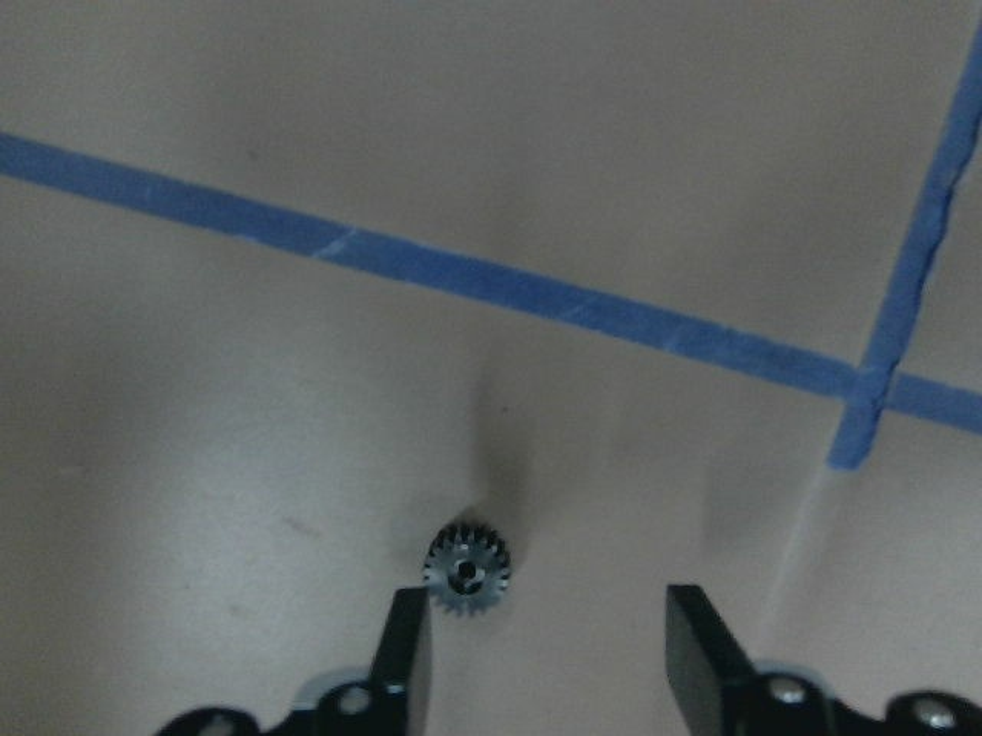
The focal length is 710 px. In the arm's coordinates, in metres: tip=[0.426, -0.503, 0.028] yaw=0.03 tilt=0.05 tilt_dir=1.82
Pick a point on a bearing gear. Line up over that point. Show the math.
Bearing gear: pixel (470, 571)
Spot straight below the gripper: (539, 573)
Offset right in the image ≈ -0.019 m
Offset up in the image ≈ 0.002 m
Image right, in the arm's axes = (cos(yaw), sin(yaw)) = (cos(0.03), sin(0.03)) = (1.000, 0.030)
Image up, in the arm's axes = (-sin(yaw), cos(yaw)) = (-0.030, 1.000)
Move = offset right * image right + offset up * image up = -0.019 * (1.000, 0.030) + 0.002 * (-0.030, 1.000) = (-0.019, 0.001) m
New position = tip + move = (0.426, -0.503) + (-0.019, 0.001) = (0.407, -0.502) m
Length of the move = sqrt((-0.019)^2 + 0.001^2) = 0.019 m
Lined up before the move (within 0.02 m)? 0.019 < 0.02, so yes
